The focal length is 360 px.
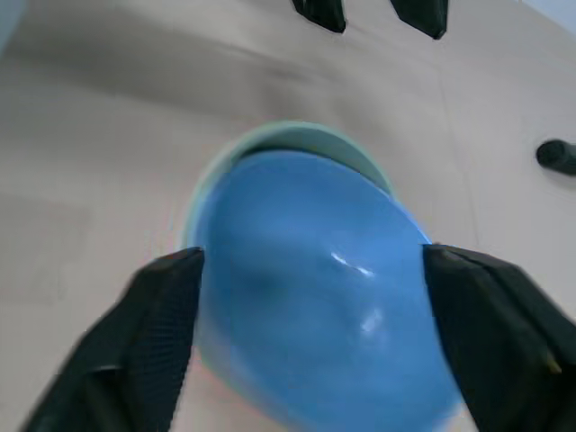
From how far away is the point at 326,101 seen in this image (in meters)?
0.315

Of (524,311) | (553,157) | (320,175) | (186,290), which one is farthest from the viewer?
(553,157)

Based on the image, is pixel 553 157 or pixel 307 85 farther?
pixel 553 157

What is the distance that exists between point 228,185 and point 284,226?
0.137 ft

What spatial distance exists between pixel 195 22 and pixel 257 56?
0.056 meters

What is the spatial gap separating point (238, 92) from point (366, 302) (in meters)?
0.189

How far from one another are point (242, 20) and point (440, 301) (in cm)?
30.4

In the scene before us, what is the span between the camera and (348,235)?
0.187m

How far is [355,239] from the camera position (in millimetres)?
187

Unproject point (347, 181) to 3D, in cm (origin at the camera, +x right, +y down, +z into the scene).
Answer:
(3.2, -1.7, 17.9)

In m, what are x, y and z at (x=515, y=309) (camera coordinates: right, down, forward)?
(0.042, 0.017, 0.064)

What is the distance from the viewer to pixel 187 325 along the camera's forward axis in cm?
8.3

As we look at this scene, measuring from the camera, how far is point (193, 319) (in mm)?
91

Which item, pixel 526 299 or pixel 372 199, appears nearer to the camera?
pixel 526 299

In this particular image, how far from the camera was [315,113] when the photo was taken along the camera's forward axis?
0.994 feet

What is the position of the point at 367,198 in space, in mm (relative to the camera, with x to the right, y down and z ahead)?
(43, -9, 182)

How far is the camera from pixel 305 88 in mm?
310

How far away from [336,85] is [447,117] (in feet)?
0.459

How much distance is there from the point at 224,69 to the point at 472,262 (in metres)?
0.255

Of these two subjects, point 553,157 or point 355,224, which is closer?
point 355,224

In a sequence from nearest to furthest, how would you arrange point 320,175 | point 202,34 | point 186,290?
point 186,290
point 320,175
point 202,34

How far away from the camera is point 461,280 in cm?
7.7

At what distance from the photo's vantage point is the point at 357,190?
0.181 meters
